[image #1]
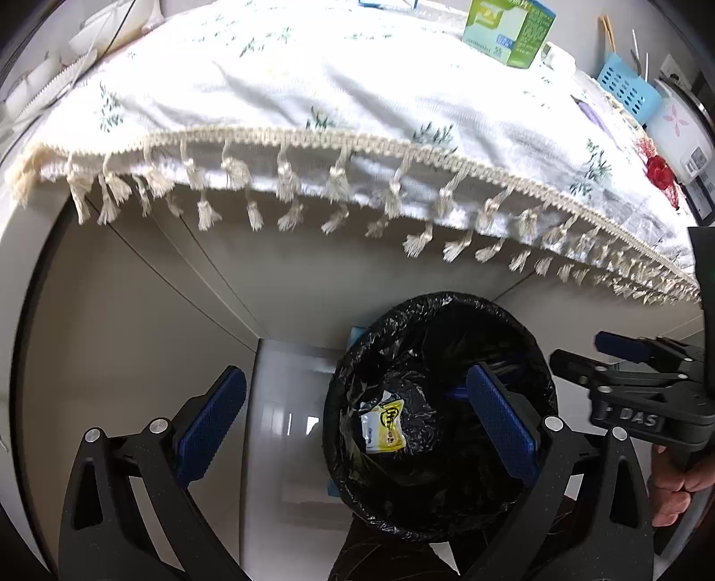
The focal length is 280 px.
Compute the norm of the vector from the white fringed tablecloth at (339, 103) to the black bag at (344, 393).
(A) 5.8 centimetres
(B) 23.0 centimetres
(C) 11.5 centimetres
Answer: B
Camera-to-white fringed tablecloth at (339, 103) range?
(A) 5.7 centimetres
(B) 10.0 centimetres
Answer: B
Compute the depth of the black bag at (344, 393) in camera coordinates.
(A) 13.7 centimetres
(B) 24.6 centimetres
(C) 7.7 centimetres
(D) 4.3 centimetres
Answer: B
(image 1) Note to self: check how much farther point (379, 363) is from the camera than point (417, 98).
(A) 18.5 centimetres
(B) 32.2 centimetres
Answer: A
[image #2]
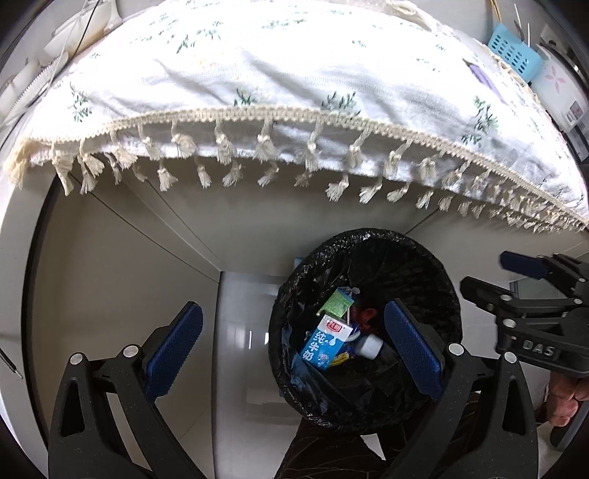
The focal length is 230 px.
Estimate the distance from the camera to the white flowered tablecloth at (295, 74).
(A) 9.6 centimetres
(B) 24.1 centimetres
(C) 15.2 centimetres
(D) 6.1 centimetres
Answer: A
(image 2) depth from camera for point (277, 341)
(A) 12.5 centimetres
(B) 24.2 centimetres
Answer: B
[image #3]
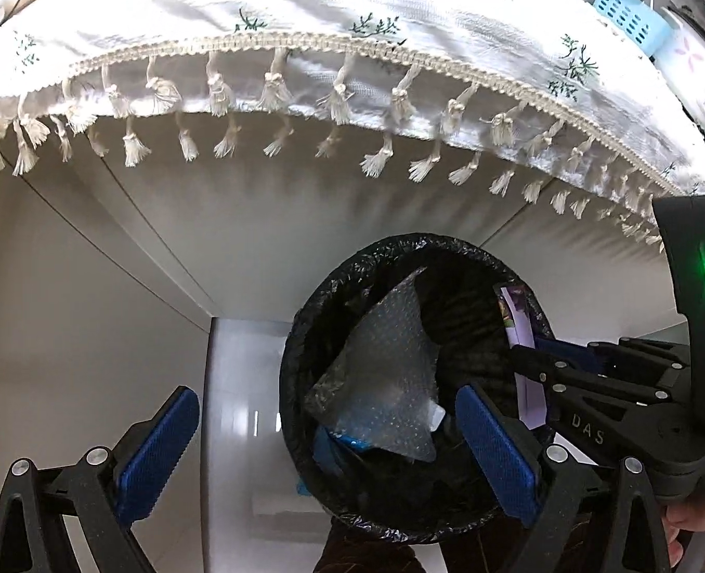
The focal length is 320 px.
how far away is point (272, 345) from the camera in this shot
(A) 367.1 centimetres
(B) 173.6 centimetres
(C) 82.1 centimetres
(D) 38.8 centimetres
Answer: C
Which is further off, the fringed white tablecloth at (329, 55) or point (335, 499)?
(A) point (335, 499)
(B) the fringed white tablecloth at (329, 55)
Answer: A
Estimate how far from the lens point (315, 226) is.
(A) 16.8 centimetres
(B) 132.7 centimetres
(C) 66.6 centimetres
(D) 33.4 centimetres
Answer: D
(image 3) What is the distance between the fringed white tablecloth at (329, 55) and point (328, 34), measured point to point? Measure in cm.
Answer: 1.1 centimetres
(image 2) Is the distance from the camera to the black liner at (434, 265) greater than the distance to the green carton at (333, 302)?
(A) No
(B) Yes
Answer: A
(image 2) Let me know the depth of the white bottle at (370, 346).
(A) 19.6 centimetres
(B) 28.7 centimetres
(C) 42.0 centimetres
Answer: C
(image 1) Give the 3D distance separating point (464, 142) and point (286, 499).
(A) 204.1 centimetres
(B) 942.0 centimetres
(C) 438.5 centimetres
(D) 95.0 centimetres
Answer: D
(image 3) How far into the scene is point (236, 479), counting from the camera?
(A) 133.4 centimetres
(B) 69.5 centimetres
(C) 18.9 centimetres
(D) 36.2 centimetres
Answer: B
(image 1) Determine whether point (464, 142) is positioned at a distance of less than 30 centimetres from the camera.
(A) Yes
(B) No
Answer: A
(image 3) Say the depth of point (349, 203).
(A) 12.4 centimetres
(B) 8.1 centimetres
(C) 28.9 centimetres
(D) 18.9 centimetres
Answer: C
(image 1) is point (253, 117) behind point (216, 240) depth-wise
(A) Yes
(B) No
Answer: B
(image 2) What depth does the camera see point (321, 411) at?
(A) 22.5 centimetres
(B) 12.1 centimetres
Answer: A
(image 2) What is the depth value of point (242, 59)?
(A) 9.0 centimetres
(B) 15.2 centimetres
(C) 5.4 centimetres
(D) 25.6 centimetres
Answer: A
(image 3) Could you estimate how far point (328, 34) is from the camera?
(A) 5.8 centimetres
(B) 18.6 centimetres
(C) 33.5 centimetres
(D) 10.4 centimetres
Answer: D
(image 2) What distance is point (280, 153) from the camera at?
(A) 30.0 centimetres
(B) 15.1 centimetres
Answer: B
